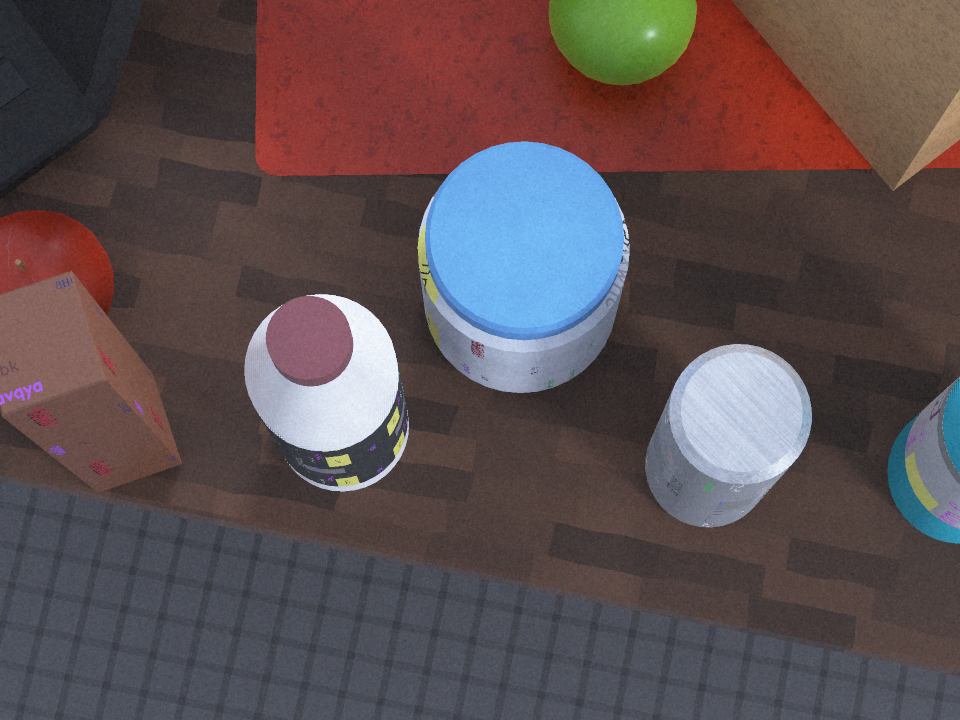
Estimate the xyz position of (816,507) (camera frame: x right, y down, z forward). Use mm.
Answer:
(144, 63, 920)

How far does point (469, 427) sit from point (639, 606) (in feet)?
0.35

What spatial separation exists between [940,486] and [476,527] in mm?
199

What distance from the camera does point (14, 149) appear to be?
3.090 ft

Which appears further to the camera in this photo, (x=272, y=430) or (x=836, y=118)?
(x=836, y=118)

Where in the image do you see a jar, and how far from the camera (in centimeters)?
(522,266), 82.8 centimeters

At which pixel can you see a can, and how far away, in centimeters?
[727, 434], 79.1 centimeters

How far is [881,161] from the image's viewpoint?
3.072 feet

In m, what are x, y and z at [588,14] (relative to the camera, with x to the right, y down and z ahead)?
(0.046, -0.146, 0.908)

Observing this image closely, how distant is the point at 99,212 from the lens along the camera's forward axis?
0.95m

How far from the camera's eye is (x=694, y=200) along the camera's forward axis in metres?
0.95

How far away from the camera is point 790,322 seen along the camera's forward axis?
3.074 feet

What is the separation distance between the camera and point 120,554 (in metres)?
1.53

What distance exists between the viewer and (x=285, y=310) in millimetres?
754

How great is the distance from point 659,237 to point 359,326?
0.669 ft

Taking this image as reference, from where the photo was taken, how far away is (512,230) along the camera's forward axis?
83.1 cm

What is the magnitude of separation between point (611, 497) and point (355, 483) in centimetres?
11.0

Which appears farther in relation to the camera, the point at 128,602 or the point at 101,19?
the point at 128,602

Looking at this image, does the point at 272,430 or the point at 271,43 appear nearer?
the point at 272,430
